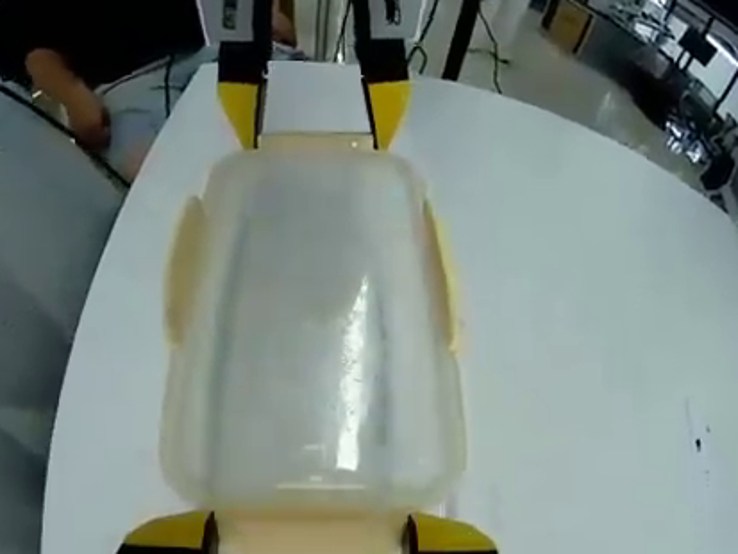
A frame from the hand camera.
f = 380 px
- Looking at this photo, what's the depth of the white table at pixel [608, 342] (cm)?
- 29.5 cm
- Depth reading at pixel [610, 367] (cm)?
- 28.1 cm
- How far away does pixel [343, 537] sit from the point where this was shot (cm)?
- 9.9 cm
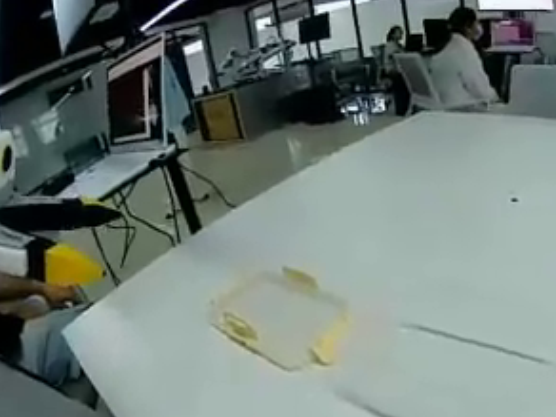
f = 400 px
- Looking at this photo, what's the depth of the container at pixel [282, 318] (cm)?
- 44.4 cm
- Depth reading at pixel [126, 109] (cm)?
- 90.6 cm
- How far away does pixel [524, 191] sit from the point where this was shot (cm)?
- 57.0 cm
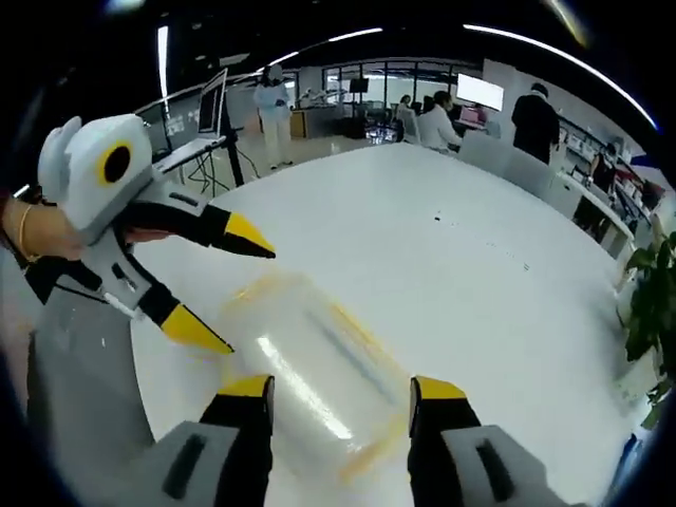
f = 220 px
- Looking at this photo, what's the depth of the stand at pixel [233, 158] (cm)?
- 73.9 cm
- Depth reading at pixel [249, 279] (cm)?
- 31.0 cm
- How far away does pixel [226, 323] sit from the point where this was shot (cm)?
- 25.6 cm
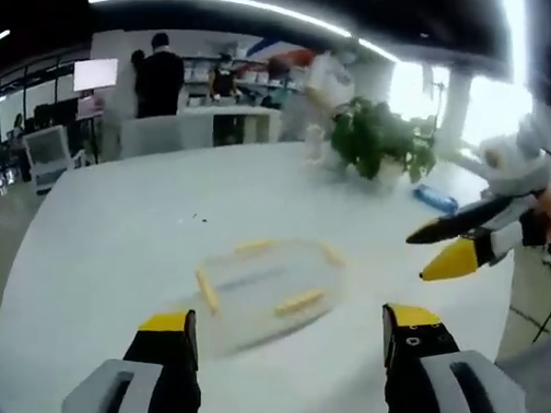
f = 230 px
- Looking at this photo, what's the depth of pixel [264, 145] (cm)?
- 112.2 cm
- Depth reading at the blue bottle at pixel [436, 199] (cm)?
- 64.8 cm
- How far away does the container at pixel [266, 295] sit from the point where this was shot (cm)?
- 32.6 cm
